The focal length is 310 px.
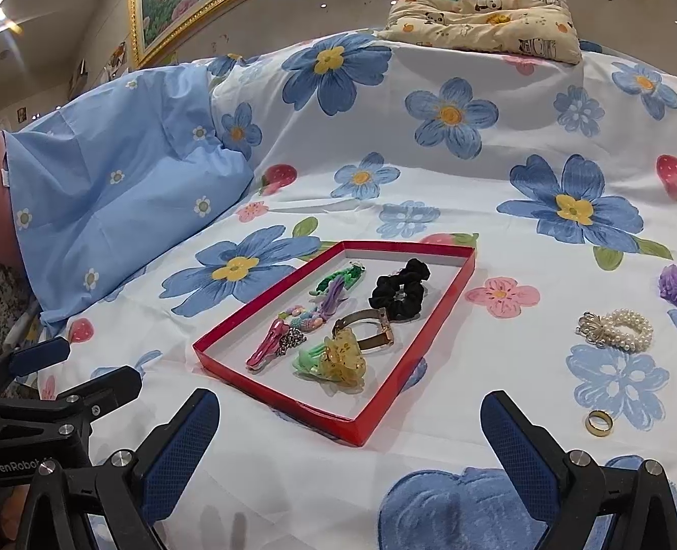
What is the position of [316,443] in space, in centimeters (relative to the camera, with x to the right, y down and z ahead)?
(-1.4, 10.4, 17.4)

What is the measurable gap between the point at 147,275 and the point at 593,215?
85.0 centimetres

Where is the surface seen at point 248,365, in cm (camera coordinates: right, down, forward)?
(-8.7, 8.6, 28.4)

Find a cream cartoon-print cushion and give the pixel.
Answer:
[484, 22]

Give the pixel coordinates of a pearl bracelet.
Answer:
(618,331)

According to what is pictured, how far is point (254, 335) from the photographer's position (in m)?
0.342

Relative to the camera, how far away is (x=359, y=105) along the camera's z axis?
59.5 centimetres

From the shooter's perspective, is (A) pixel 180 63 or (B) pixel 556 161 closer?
(B) pixel 556 161

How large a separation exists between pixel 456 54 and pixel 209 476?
71.9 cm

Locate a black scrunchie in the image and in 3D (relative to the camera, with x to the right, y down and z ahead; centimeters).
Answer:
(399, 290), at (6.7, 1.6, 33.9)

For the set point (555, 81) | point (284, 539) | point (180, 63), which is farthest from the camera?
point (180, 63)

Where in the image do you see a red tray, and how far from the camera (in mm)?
(286, 409), 209 mm

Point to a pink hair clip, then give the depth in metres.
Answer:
[265,342], 0.304 metres

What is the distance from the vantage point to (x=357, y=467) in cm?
14.9

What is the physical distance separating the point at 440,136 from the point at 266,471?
60.1 centimetres

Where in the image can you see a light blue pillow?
[127, 196]

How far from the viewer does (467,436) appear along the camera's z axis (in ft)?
0.567

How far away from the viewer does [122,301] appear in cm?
47.5

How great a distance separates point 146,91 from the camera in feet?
2.318

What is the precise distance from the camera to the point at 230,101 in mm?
758

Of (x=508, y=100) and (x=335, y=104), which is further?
(x=335, y=104)

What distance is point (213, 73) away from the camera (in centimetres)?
82.3

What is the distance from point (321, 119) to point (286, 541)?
0.721 m
